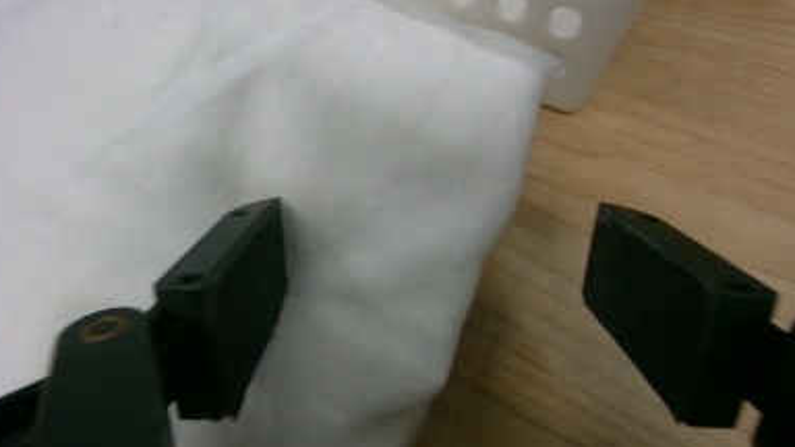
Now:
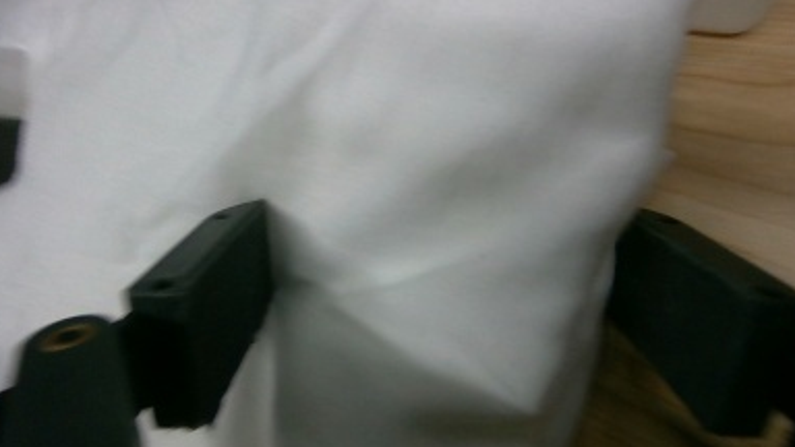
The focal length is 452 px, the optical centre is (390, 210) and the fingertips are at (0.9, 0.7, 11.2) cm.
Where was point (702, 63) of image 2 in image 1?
[544, 129]
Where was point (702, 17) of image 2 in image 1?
[549, 95]
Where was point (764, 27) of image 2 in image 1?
[583, 112]
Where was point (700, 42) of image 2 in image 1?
[544, 113]
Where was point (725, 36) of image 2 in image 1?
[560, 112]
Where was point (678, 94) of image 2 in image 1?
[526, 149]
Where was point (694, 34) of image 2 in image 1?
[540, 105]
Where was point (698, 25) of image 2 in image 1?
[546, 100]
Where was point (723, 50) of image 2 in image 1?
[557, 122]
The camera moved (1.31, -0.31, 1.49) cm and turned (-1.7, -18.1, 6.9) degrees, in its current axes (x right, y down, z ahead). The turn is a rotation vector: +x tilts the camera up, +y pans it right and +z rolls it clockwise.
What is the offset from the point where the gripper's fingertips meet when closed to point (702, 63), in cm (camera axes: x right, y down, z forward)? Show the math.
Same point in image 1: (544, 129)
Lens distortion: small, but the parallax is too slight for a reliable depth
Depth ≈ 12.1 cm
Right of the camera ≈ 8.5 cm
Down from the camera ≈ -4.0 cm
From the fingertips = (right, down, depth) − fingertips = (8.5, -4.0, 12.1) − (0.9, 0.7, 11.2) = (7.6, -4.7, 0.9) cm
Would the fingertips close on that exact spot? no
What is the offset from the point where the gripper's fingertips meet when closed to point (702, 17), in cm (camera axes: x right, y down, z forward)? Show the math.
Same point in image 1: (549, 95)
Lens distortion: small, but the parallax is too slight for a reliable depth
Depth ≈ 11.9 cm
Right of the camera = (x − centre x) × depth / focal length = (702 − 390) × 11.9 / 452 = 8.2 cm
Down from the camera = (y − centre y) × depth / focal length = (17 − 210) × 11.9 / 452 = -5.1 cm
From the fingertips = (right, down, depth) − fingertips = (8.2, -5.1, 11.9) − (0.9, 0.7, 11.2) = (7.3, -5.8, 0.7) cm
Would the fingertips close on that exact spot? no
